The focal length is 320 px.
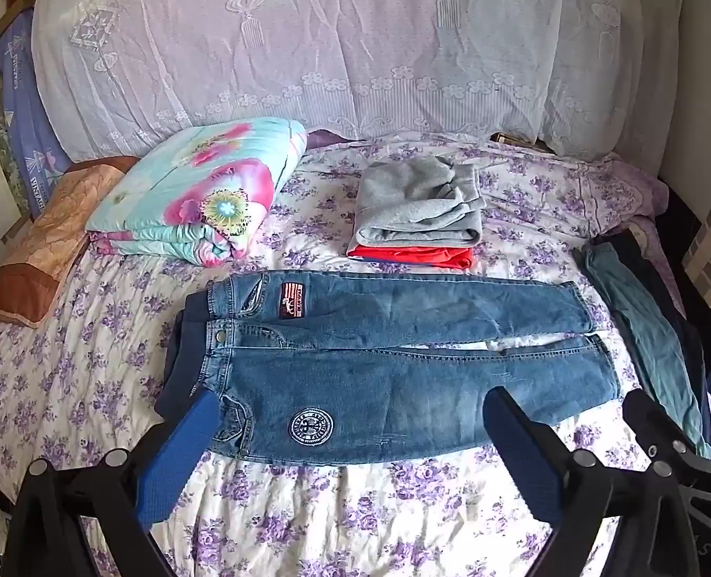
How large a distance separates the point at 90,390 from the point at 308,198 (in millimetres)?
577

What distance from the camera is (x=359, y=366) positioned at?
0.42m

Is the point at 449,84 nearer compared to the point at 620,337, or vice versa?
the point at 620,337

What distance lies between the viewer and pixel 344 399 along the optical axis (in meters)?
0.39

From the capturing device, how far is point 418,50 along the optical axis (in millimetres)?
563

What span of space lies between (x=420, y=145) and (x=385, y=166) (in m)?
0.15

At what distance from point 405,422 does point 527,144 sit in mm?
689

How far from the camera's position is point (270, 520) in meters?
0.29

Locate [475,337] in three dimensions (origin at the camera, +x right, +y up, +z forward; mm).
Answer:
(173, -70, 439)

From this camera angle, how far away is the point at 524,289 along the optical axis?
50.8cm

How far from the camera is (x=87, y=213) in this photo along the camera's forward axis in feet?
1.98

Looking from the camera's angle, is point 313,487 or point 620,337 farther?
point 620,337

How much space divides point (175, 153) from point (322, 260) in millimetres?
479

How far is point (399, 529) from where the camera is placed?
0.922 ft

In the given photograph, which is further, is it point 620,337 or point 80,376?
point 620,337

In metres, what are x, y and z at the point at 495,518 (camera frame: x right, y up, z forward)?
(0.167, -0.267, 0.282)

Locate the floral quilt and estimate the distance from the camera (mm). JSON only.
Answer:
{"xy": [327, 534], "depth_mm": 280}

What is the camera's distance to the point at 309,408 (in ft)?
1.25
